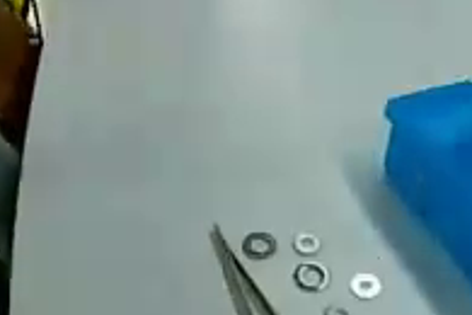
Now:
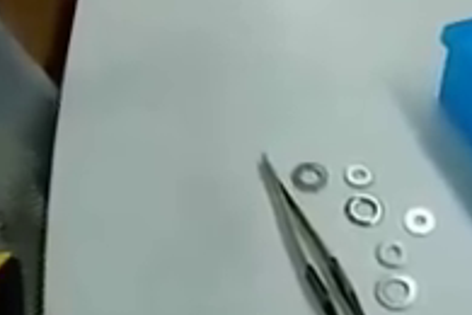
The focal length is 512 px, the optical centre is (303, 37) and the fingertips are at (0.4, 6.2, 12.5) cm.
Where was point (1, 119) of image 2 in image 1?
out of view
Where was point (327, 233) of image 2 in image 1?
[277, 299]
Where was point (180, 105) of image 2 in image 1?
[136, 174]
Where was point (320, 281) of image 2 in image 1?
out of view
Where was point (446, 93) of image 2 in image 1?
[390, 164]
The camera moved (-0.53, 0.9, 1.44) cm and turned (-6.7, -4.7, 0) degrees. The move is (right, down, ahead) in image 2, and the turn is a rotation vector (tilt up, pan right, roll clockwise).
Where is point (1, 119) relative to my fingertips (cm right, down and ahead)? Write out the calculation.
Match in image 1: out of view, so can't triangulate
Depth ~ 27.8 cm
Right of the camera ~ -18.9 cm
Down from the camera ~ 5.2 cm
Offset = (right, down, depth) - fingertips = (-18.9, 5.2, 27.8) - (0.4, 6.2, 12.5) = (-19.3, -1.0, 15.3) cm
Between the fingers? no
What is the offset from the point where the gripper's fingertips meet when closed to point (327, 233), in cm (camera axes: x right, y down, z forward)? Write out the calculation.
Match in image 1: (277, 299)
Lens distortion: too large to triangulate
Depth ~ 23.8 cm
Right of the camera ~ 1.2 cm
Down from the camera ~ 9.6 cm
Offset = (right, down, depth) - fingertips = (1.2, 9.6, 23.8) - (0.4, 6.2, 12.5) = (0.8, 3.4, 11.3) cm
Between the fingers? no
